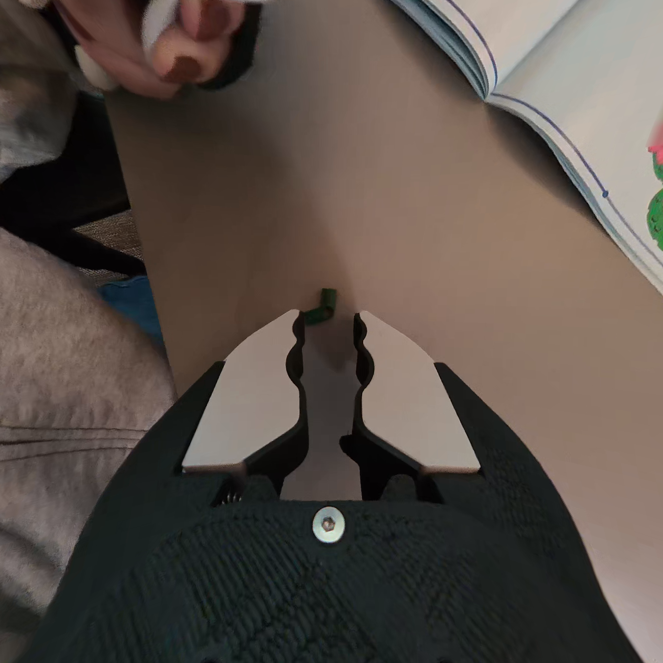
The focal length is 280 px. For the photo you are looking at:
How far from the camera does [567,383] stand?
15.1 centimetres

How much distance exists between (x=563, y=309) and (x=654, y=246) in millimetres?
52

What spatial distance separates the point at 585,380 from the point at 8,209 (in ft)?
1.163

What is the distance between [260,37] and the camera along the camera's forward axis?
0.137m

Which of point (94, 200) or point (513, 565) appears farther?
point (94, 200)

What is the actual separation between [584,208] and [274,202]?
0.521ft

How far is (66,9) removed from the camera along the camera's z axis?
0.090 m

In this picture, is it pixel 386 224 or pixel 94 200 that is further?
pixel 94 200

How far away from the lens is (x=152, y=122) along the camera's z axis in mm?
143

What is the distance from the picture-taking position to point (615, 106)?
0.126 meters

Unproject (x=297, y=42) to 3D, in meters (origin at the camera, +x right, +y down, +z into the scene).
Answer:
(-0.017, -0.142, 0.137)

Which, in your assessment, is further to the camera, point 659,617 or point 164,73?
point 659,617

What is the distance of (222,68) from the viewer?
9.0 cm

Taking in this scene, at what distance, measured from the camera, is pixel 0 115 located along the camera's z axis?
12.7 cm

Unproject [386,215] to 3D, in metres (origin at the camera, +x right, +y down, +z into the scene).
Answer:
(0.029, -0.060, 0.145)

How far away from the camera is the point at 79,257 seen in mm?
329

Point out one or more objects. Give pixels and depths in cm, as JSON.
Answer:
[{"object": "open instruction booklet", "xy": [581, 107], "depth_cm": 12.6}, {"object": "grey sleeve", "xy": [64, 358], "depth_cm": 16.2}]

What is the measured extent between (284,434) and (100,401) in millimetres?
176
